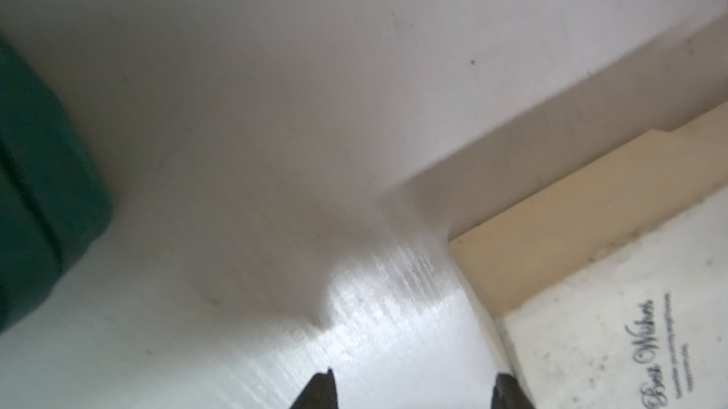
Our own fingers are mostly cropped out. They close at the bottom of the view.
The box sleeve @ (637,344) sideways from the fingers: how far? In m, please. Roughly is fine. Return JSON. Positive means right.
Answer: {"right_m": 0.06}
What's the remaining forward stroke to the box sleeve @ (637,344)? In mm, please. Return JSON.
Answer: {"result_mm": 6}
